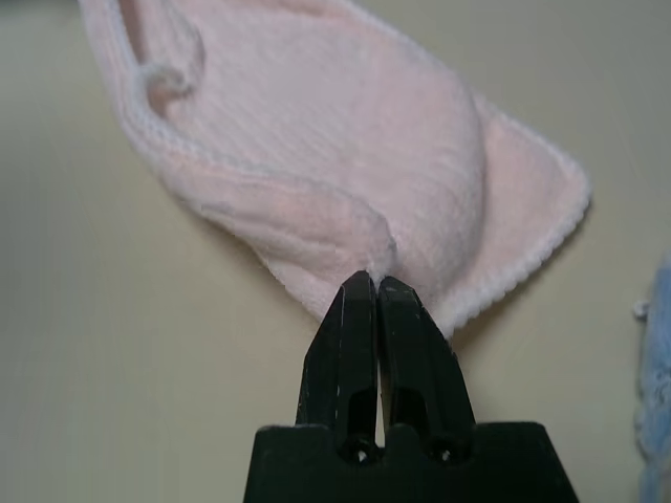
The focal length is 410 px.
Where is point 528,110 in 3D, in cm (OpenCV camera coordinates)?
(13.1, -9.3, 26.9)

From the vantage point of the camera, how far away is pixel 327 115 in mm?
236

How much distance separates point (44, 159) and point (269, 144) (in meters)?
0.158

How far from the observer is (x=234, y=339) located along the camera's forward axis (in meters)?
0.188

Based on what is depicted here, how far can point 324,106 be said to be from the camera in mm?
240

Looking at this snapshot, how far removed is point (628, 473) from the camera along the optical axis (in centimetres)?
15.0

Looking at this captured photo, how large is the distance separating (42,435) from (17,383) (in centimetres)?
2.9

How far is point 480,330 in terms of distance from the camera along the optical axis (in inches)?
7.11

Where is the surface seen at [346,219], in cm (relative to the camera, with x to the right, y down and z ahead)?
(0.6, -1.2, 15.3)

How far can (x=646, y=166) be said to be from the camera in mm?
236

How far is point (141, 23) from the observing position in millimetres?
277

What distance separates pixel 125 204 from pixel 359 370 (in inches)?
8.09

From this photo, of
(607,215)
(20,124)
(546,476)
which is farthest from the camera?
(20,124)

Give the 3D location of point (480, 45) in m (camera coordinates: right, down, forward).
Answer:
(0.117, -0.160, 0.316)

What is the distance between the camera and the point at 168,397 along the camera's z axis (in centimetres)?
17.4

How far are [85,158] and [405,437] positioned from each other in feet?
0.904

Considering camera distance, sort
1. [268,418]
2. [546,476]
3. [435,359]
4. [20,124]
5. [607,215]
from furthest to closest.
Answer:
[20,124] → [607,215] → [268,418] → [435,359] → [546,476]

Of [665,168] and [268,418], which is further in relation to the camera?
[665,168]

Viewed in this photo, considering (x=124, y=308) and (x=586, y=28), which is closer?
(x=124, y=308)

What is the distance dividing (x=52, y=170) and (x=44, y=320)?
0.366ft

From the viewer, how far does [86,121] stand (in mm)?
287

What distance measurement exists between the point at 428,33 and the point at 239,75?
16.6 centimetres
